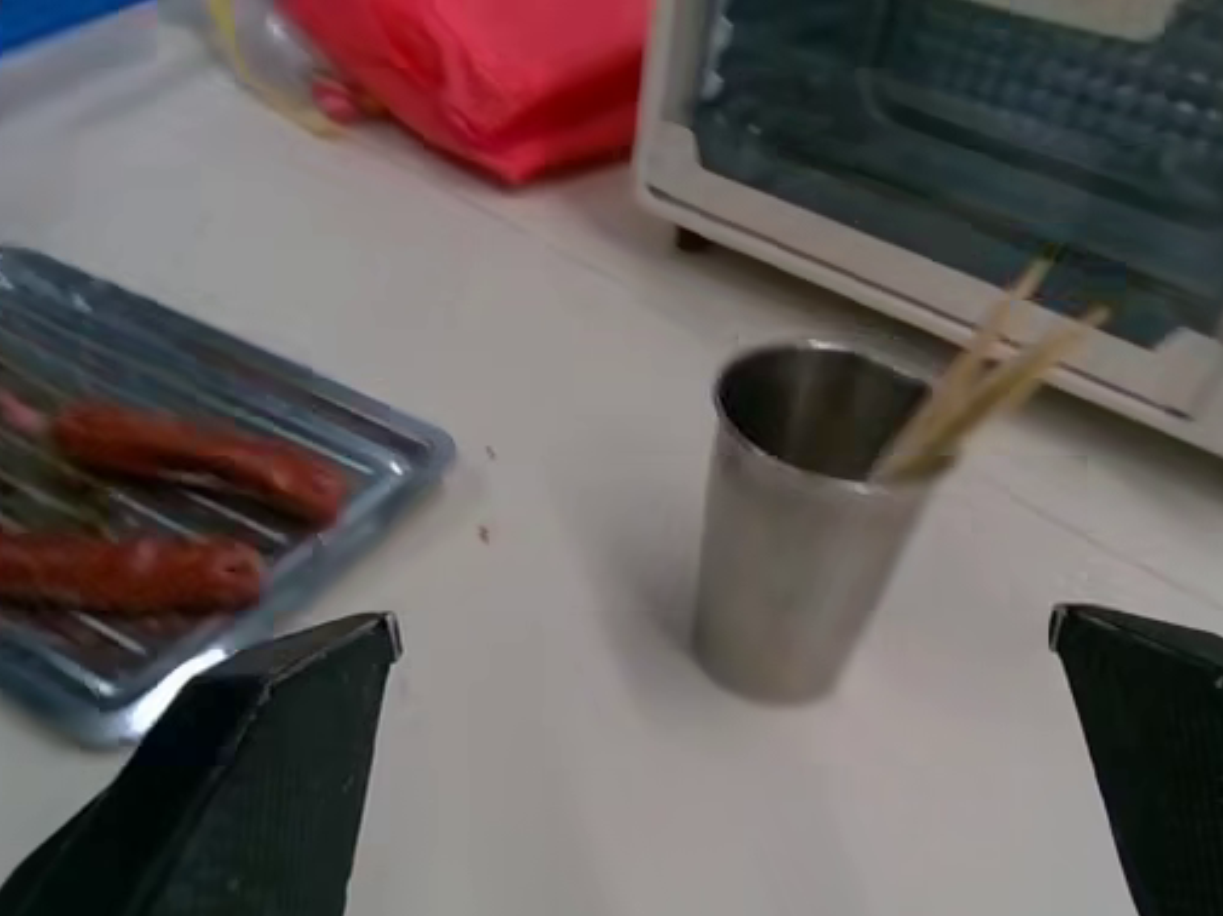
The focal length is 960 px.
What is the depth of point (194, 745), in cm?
6.7
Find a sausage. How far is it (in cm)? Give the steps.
Pixel: (115, 439)
Edges: (53, 422), (342, 495)
Size in the image = sqrt((342 - 53)^2 + (495 - 422)^2) = 298 px
Actual size ≈ 9.2 cm
Distance from the camera = focal length * actual size / size in the image = 960 * 9.2 / 298 = 29.6 cm
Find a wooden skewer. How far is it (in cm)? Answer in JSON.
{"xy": [955, 388], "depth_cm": 22.4}
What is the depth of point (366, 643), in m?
0.094
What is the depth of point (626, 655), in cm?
29.1
